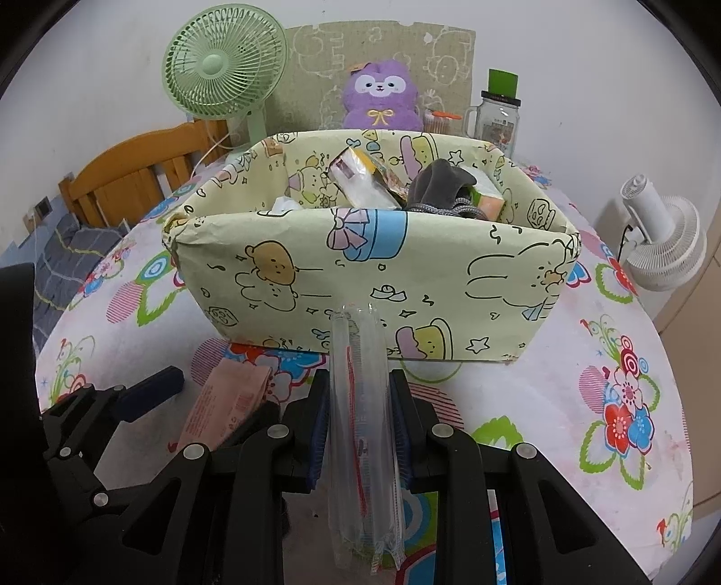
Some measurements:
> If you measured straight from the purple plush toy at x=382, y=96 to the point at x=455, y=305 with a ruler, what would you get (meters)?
My estimate is 0.440 m.
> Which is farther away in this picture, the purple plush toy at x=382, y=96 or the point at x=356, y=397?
Looks like the purple plush toy at x=382, y=96.
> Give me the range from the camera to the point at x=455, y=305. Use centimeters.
It's about 12.1 cm away.
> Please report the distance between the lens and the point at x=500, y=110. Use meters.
About 0.328 m from the camera.
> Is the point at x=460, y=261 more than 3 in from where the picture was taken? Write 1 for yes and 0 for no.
1
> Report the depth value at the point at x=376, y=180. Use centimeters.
Depth: 15.1 cm.
